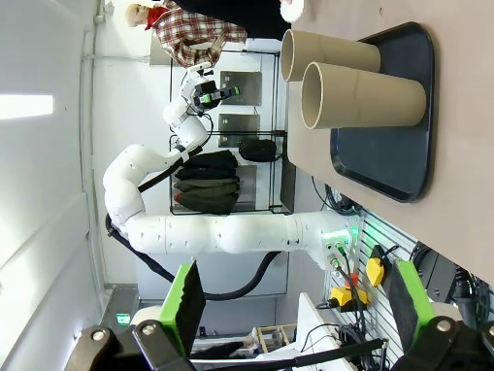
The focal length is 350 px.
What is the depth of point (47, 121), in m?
2.77
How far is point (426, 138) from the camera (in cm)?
44.1
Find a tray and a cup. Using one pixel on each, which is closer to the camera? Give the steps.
Tray: at (385, 158), depth ≈ 56.4 cm
Cup: at (340, 97), depth ≈ 40.7 cm
Compare the depths: 40.7 < 56.4
Closer: cup
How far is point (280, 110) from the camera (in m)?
4.30
